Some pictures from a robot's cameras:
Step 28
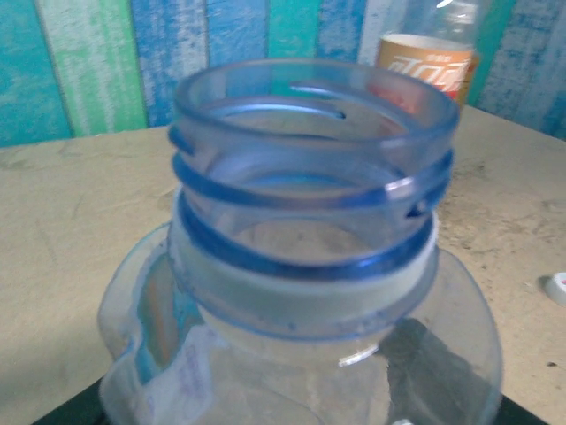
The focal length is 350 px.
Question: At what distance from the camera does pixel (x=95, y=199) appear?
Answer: around 32.9 centimeters

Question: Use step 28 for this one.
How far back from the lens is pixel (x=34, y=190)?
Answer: around 33.1 centimeters

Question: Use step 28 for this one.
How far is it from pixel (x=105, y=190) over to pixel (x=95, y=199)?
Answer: around 1.6 centimeters

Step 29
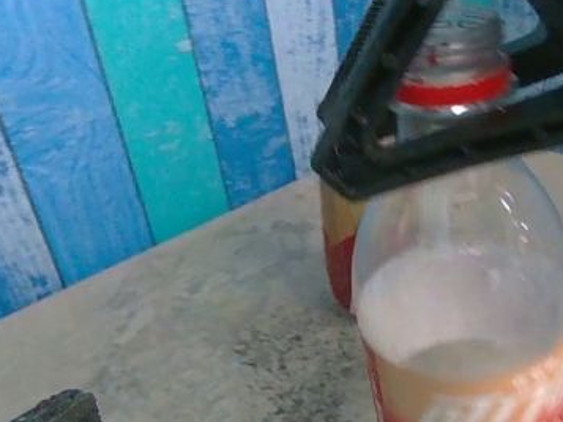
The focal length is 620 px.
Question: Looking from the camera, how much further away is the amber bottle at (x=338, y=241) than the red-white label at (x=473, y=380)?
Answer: around 30.7 centimeters

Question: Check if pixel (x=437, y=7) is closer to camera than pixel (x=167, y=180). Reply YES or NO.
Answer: YES

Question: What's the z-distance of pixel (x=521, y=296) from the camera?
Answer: around 14.9 centimeters

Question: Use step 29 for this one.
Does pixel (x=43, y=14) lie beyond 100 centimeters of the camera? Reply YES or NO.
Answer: NO

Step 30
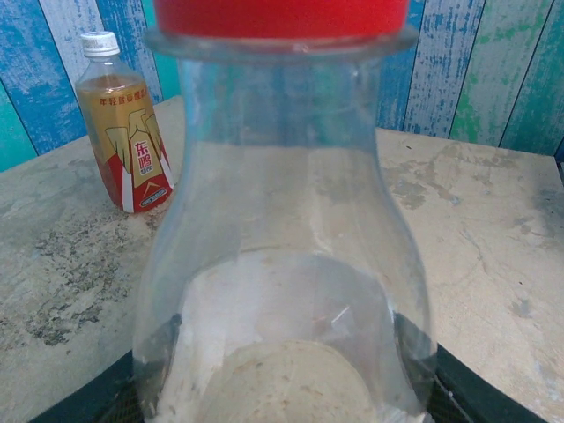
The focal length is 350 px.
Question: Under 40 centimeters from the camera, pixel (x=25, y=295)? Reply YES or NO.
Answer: YES

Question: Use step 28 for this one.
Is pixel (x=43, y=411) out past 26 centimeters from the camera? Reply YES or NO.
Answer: NO

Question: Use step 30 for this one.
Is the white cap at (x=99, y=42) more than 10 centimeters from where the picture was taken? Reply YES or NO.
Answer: YES

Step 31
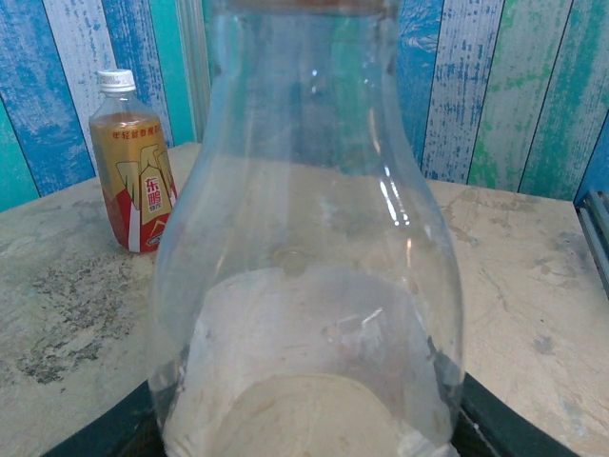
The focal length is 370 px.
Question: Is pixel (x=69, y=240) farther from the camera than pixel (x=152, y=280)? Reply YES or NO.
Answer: YES

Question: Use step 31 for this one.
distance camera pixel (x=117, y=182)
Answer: around 36.6 centimeters

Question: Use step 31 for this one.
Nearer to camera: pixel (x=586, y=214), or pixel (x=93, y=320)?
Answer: pixel (x=93, y=320)

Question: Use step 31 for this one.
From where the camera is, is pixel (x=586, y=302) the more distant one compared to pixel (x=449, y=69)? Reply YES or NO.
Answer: NO

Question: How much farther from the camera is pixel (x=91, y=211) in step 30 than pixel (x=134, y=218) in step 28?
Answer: 9.3 centimeters

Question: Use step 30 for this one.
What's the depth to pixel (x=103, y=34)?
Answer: around 31.2 centimeters

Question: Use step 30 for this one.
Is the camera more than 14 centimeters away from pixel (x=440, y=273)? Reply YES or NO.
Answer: YES

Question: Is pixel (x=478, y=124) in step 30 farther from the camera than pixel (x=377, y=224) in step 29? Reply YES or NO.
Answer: YES

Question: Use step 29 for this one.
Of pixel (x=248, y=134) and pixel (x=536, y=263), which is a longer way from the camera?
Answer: pixel (x=248, y=134)

